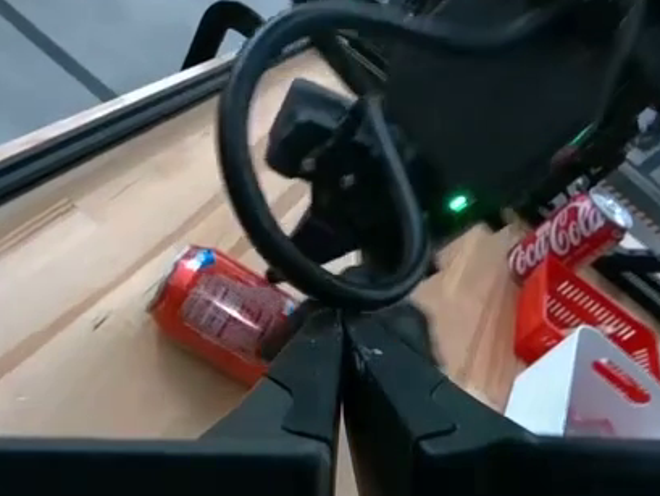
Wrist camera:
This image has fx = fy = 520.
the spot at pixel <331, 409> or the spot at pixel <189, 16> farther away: The spot at pixel <189, 16>
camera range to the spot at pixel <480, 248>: 62.1 cm
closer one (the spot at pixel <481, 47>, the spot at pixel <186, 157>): The spot at pixel <481, 47>
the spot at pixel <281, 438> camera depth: 5.8 cm
